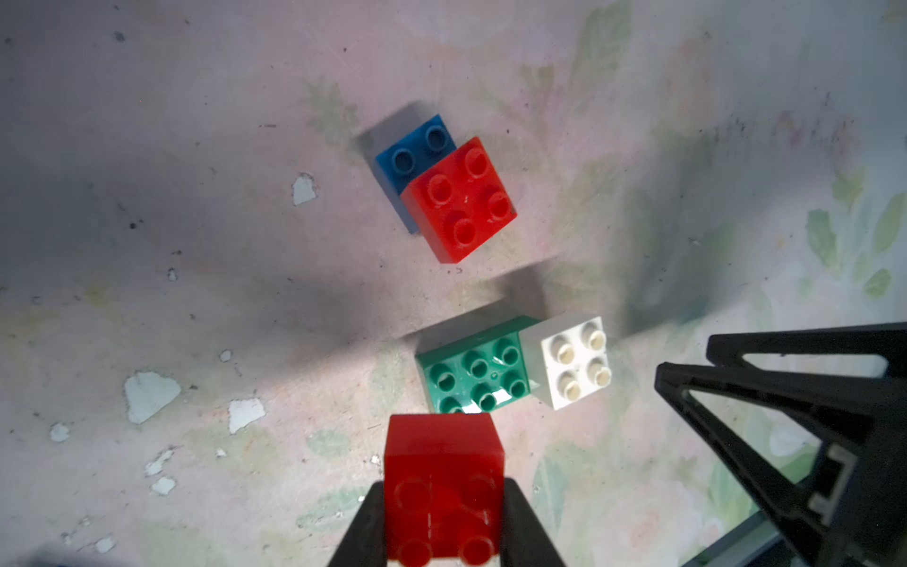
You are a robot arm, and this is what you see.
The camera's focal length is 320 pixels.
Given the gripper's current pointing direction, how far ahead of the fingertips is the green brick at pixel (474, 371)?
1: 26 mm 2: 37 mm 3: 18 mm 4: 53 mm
4
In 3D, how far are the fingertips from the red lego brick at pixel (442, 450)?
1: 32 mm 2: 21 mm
2
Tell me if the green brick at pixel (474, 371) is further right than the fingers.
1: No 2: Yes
2
